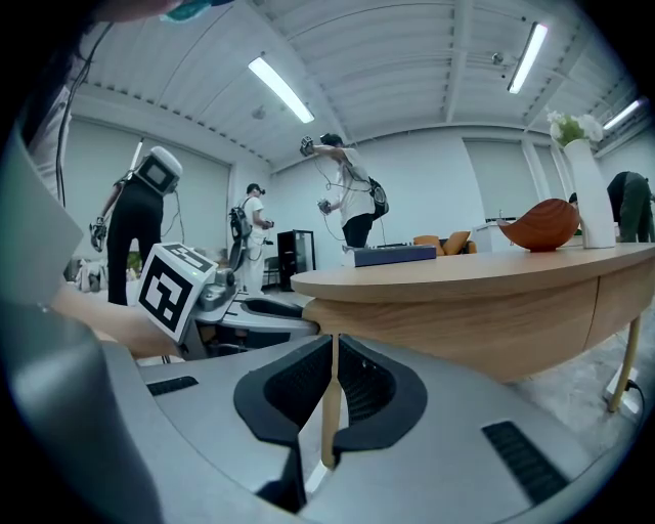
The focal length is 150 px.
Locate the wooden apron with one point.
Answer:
[490,318]

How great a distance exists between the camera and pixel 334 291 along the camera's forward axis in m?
0.144

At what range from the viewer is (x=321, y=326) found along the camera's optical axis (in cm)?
16.9

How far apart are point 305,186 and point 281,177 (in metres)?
0.774

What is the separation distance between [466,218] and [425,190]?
0.820m

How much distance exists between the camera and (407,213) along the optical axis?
2374mm

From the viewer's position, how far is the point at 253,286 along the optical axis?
6.588ft

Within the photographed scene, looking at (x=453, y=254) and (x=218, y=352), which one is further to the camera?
(x=453, y=254)

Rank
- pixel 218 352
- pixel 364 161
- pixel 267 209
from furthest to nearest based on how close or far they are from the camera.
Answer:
pixel 267 209
pixel 364 161
pixel 218 352

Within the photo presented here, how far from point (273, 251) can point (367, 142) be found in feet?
9.646

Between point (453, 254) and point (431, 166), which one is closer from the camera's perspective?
point (453, 254)

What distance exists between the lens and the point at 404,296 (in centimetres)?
11.5

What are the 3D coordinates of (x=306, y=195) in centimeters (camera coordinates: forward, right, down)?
(303.8, -60.0, -137.9)

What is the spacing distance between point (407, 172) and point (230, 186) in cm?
332.8

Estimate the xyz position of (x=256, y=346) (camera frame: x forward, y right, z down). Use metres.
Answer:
(0.132, -0.078, 0.083)

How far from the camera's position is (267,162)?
10.294 feet

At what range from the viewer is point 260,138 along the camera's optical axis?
7.696 feet

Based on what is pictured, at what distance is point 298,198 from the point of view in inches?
122.36
